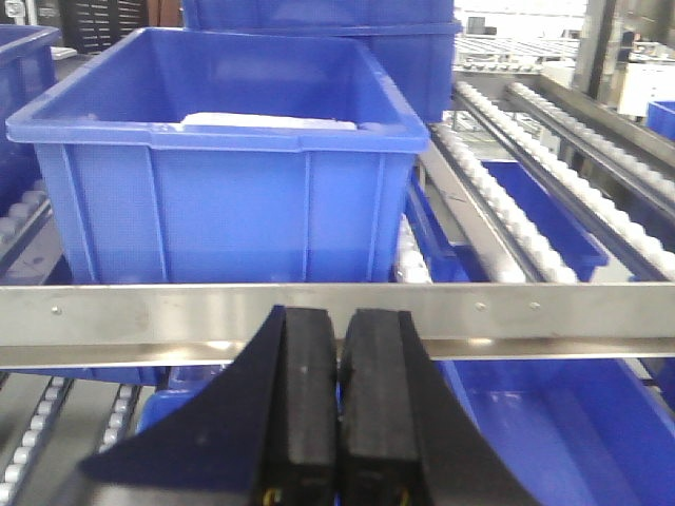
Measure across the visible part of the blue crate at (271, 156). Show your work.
Real size ≈ 32.3 cm
Endpoints: (37, 156), (416, 156)
Size in pixels = 416 - 37 = 379 px
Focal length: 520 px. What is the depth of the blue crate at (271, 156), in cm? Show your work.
Depth = focal length * real size / size in pixels = 520 * 32.3 / 379 = 44.3 cm
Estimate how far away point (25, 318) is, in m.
0.46
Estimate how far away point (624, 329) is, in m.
0.56
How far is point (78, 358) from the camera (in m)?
0.48
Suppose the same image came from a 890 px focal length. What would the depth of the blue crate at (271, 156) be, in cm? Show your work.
Depth = focal length * real size / size in pixels = 890 * 32.3 / 379 = 75.8 cm
